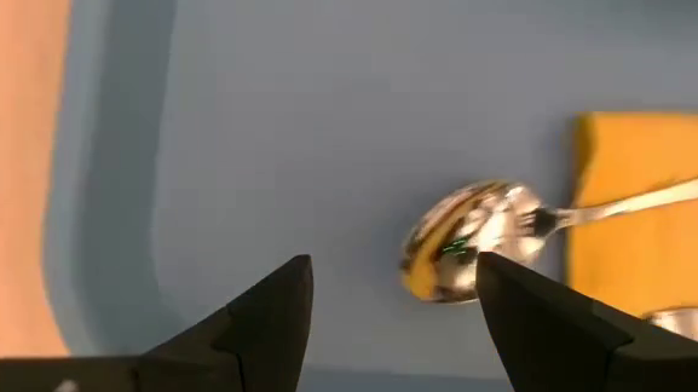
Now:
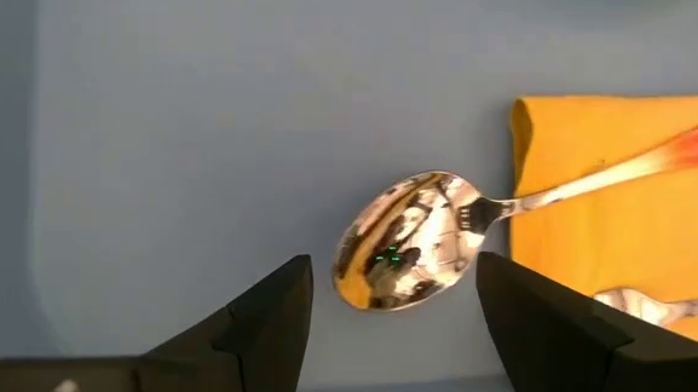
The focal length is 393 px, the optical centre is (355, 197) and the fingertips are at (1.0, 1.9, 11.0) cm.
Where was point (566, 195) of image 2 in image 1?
[630, 209]
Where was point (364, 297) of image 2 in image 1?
[428, 288]
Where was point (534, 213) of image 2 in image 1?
[596, 224]
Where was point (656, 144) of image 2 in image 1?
out of view
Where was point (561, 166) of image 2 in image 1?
[626, 180]
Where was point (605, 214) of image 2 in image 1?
[672, 230]
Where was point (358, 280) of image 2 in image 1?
[423, 272]
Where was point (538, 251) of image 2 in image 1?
[599, 261]
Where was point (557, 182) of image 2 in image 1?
[620, 195]
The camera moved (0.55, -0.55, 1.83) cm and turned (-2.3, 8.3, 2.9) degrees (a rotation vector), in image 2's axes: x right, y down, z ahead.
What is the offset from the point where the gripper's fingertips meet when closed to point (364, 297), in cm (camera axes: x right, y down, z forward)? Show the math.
Match in image 1: (428, 288)
Lens distortion: small
Without the rotation = (428, 288) rotated by (2.3, -8.3, -2.9) degrees = (374, 268)
Shift in y = 268 − 297 = -29 px
Pixels from centre = 268 − 197 = 71 px
Depth = (focal length × move down − pixels from centre × move ahead) / shift = (393 × (-0.55) − 71 × 1.83) / (-29) = (-216.15 − 129.93) / (-29) = -346.08 / (-29) = 11.9 cm
Right of the camera = (x − centre x) × depth / focal length = (364 − 355) × 11.9 / 393 = 0.3 cm
Down from the camera = (y − centre y) × depth / focal length = (297 − 197) × 11.9 / 393 = 3.0 cm
From the fingertips = (right, down, depth) − fingertips = (0.3, 3.0, 11.9) − (1.0, 1.9, 11.0) = (-0.7, 1.1, 0.9) cm
Would closing now pinch that exact spot? maybe
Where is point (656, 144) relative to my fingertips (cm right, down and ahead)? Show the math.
Match in image 1: out of view, so can't triangulate
Depth by eye ≈ 16.8 cm
Right of the camera ≈ 13.1 cm
Down from the camera ≈ -2.3 cm
From the fingertips = (right, down, depth) − fingertips = (13.1, -2.3, 16.8) − (1.0, 1.9, 11.0) = (12.1, -4.2, 5.8) cm
Would closing now pinch that exact spot? no
